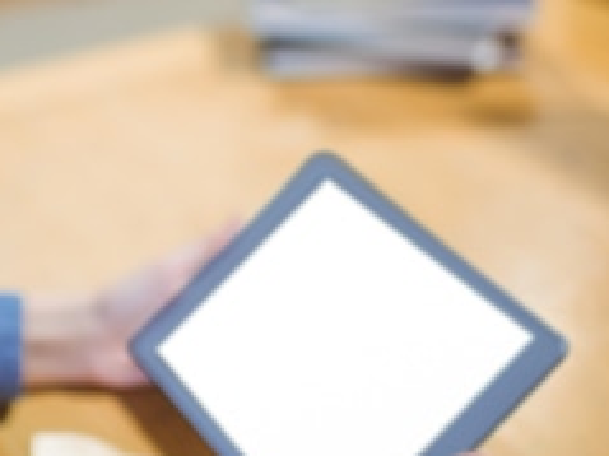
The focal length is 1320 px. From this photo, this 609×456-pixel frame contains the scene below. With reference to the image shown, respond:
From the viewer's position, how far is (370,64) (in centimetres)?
132

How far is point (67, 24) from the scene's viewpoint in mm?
3143

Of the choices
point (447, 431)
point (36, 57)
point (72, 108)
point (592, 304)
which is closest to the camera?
point (447, 431)

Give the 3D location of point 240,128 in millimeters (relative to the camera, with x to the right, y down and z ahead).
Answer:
(-58, -91, 1216)

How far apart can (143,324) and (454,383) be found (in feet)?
0.71

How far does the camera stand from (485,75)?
1320 millimetres

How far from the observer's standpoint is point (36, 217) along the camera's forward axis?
108 cm

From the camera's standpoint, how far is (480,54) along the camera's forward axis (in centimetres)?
131

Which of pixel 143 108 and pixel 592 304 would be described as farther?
pixel 143 108

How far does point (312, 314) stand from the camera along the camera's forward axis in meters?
0.86

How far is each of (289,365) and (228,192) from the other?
30 cm

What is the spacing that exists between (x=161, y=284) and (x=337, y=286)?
0.14 m

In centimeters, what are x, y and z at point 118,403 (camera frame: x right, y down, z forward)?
(-13, 12, 90)

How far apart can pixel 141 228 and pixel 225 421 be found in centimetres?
27

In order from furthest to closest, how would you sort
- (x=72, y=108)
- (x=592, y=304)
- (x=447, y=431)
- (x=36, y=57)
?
(x=36, y=57), (x=72, y=108), (x=592, y=304), (x=447, y=431)

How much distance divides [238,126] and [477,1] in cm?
28

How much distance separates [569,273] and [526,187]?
127 millimetres

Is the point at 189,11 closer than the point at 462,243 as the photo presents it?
No

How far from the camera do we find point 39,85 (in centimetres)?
128

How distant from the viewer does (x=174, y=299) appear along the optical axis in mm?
893

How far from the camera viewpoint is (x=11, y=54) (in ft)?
9.83

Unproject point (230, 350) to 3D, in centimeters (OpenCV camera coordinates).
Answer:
(-5, 8, 87)

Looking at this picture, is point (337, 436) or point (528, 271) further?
point (528, 271)
